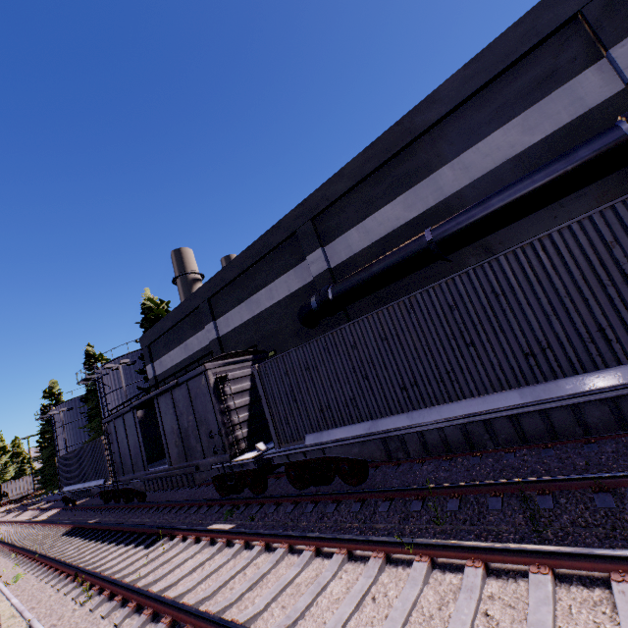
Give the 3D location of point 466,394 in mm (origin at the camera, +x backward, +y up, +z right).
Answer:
(-6258, -1613, 3041)

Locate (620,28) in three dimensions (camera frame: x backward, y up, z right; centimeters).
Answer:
(-792, 719, 774)

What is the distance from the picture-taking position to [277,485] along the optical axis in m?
11.5

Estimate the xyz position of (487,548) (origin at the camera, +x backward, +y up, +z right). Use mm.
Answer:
(-4160, -3101, 2295)

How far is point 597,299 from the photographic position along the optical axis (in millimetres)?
5008

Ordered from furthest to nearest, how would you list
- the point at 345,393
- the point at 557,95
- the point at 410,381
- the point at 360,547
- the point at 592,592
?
1. the point at 557,95
2. the point at 345,393
3. the point at 410,381
4. the point at 360,547
5. the point at 592,592

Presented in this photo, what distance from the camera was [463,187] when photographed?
10.5 m

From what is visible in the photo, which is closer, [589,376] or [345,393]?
[589,376]

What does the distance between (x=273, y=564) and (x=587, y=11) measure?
50.0ft

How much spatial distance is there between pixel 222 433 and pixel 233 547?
3.69m

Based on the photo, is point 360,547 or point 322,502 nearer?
point 360,547

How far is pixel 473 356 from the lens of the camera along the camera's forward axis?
6.13m

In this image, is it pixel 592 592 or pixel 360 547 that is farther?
pixel 360 547

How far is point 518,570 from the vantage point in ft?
13.1

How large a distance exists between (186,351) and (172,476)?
9964 millimetres

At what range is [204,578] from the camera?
6.43m

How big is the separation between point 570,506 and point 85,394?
160 feet

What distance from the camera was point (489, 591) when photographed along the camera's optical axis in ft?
12.5

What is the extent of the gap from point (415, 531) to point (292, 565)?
2.38 metres

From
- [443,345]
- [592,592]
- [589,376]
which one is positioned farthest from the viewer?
[443,345]

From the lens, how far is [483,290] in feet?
19.6

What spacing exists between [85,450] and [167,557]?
17526mm

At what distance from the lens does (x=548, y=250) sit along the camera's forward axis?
538 centimetres
